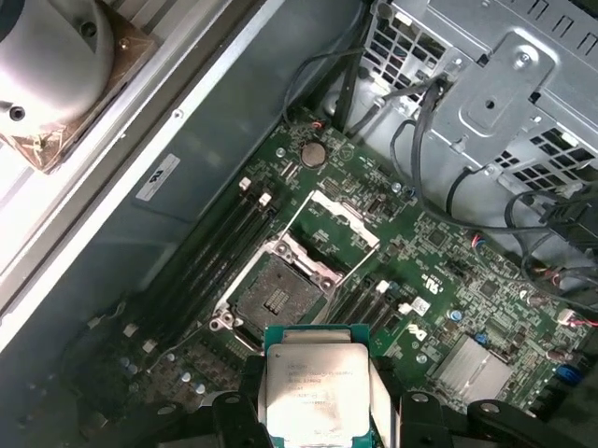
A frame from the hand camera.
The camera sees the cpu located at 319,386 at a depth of 15.4 cm.
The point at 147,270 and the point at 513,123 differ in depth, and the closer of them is the point at 513,123.
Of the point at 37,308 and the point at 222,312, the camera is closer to the point at 37,308.
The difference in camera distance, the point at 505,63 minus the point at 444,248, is -7.5 cm.
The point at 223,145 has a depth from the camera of 25.0 cm.
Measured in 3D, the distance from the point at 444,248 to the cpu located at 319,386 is 19.4 cm.
